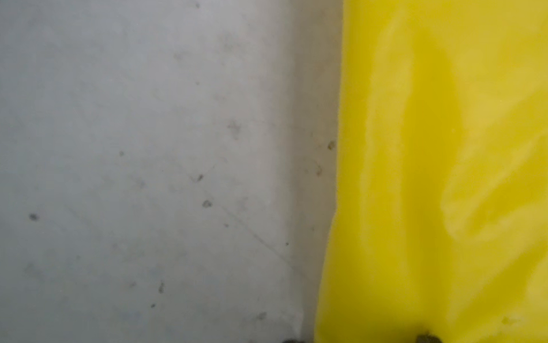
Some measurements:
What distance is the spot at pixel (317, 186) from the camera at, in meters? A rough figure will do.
Depth: 0.09 m.

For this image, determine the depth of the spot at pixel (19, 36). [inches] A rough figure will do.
The spot at pixel (19, 36) sits about 3 in away.

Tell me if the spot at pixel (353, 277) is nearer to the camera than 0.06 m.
no

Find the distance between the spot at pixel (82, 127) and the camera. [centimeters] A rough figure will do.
Somewhere near 9 cm.

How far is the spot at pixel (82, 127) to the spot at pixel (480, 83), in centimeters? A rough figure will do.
Just about 9 cm.

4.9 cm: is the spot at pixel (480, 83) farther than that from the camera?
yes

